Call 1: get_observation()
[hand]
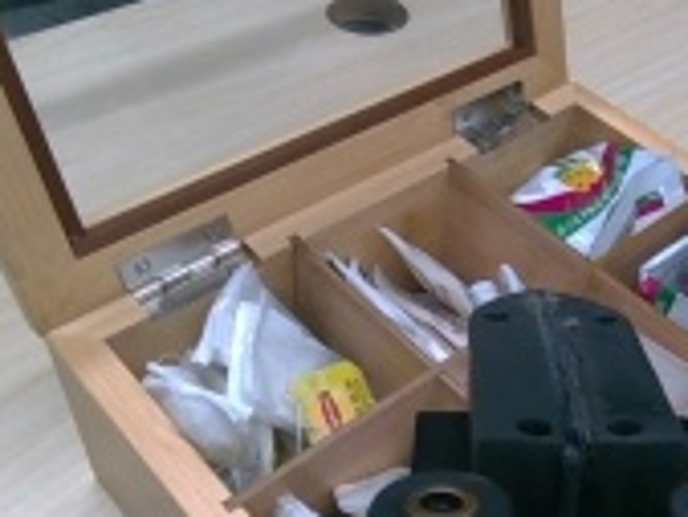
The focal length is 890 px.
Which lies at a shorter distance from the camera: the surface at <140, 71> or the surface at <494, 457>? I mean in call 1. The surface at <494, 457>.
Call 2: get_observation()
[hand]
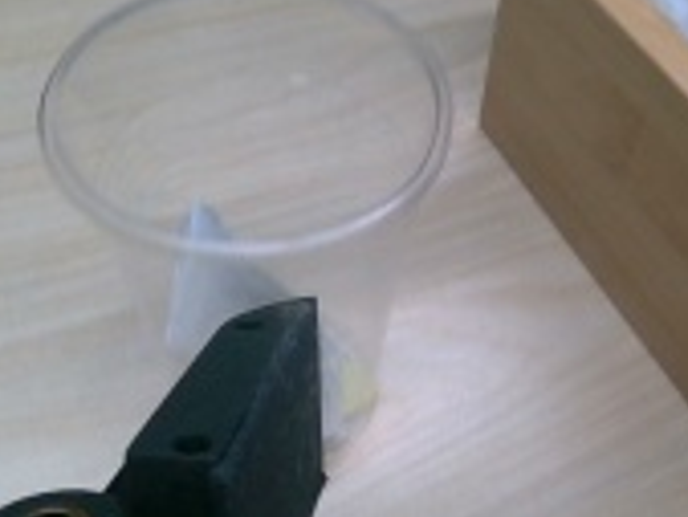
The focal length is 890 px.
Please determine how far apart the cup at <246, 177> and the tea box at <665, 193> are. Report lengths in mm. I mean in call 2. 101 mm.
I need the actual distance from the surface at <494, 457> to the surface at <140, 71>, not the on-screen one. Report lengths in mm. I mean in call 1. 217 mm.
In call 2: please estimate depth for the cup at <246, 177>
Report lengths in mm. 211 mm.
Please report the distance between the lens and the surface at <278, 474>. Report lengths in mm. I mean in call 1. 229 mm.
